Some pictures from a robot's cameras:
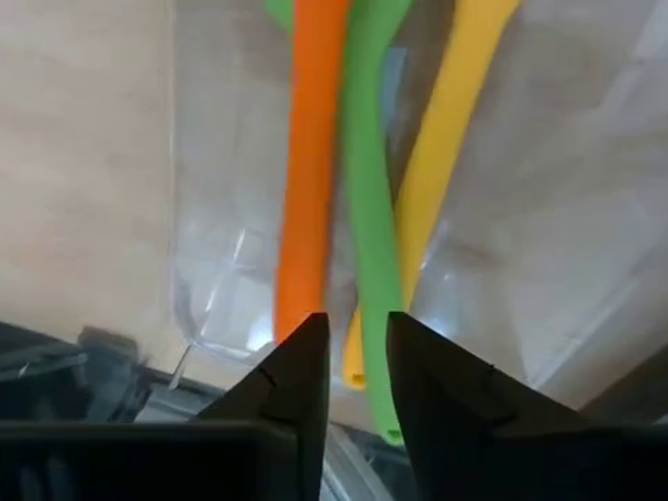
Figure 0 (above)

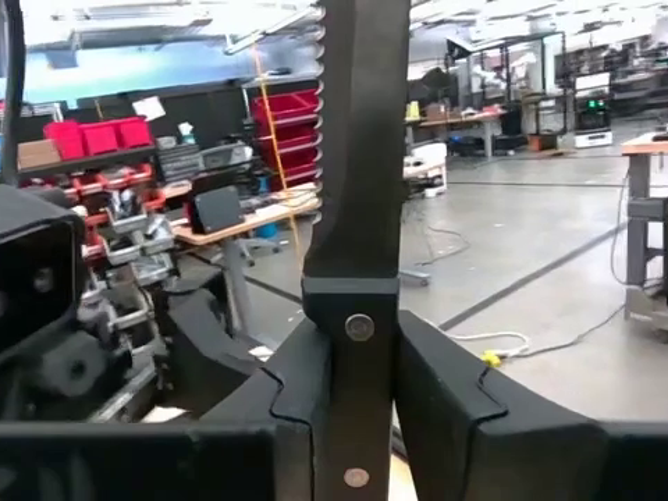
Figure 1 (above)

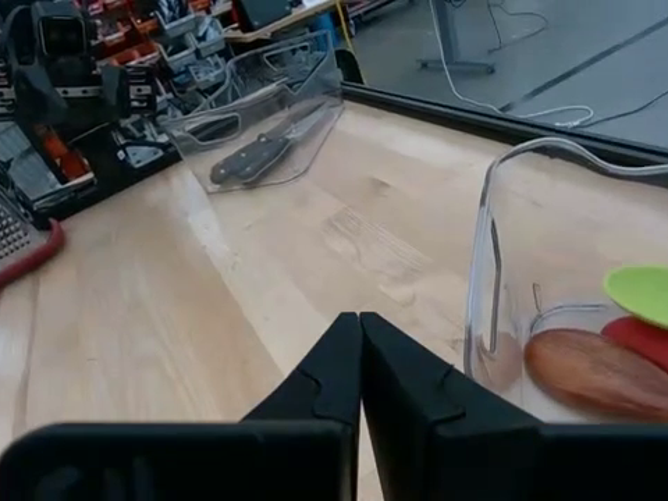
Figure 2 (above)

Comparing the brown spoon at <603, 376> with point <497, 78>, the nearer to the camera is the brown spoon at <603, 376>.
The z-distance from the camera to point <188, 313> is 38.5 cm.
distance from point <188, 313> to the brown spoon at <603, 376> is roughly 30.4 cm
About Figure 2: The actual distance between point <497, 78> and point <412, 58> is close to 111.5 cm.
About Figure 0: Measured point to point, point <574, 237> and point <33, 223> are 18.6 cm apart.
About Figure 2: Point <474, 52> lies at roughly 338.5 cm from the camera.
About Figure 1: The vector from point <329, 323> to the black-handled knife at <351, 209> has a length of 2.3 cm.
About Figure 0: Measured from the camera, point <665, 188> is 12.2 cm away.
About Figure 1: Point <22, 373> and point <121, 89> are 529.4 cm apart.
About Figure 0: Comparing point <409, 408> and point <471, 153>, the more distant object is point <471, 153>.
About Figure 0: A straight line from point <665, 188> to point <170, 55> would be 13.5 cm long.
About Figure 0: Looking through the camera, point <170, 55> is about 11.6 cm away.
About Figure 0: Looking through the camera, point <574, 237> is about 13.6 cm away.
